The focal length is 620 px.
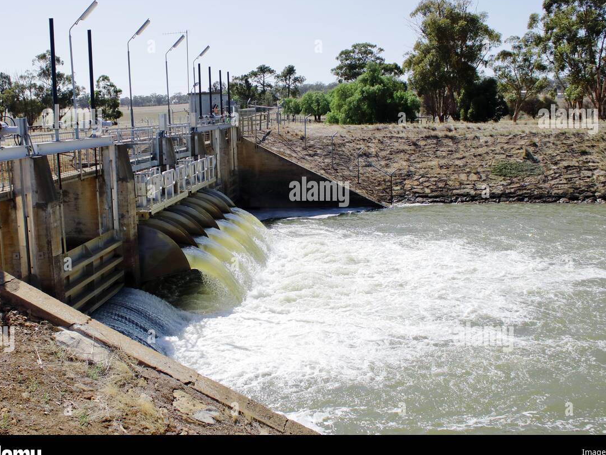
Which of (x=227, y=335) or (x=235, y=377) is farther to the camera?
(x=227, y=335)

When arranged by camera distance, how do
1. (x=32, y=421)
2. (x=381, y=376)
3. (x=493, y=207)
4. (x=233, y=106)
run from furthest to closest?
(x=233, y=106), (x=493, y=207), (x=381, y=376), (x=32, y=421)

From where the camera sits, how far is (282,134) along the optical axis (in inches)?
1465

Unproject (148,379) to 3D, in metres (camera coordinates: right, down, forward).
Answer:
(-2.06, 2.02, 8.35)

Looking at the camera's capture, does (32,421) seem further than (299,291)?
No

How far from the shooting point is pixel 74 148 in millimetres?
13665

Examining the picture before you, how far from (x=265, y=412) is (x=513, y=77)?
183 ft

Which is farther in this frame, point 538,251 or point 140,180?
point 538,251

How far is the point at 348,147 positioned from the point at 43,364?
3073 centimetres

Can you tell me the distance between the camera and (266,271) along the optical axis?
62.3 feet

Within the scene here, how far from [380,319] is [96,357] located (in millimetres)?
7569

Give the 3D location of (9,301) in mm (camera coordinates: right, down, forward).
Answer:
(-4225, 1068, 9061)

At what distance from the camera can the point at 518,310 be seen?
15.0 meters

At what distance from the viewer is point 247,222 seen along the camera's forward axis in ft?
76.8

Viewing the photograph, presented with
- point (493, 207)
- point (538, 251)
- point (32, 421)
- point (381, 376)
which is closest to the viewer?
point (32, 421)

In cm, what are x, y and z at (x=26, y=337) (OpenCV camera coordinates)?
(-376, 149, 857)

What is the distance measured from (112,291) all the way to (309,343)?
523 centimetres

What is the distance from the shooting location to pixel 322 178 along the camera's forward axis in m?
30.9

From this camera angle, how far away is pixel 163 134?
22.3 metres

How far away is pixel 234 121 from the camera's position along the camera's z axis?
31773 millimetres

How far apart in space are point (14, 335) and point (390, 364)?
6.65 meters

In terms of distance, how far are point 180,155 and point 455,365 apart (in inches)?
638

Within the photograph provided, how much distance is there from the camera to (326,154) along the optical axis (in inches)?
1412
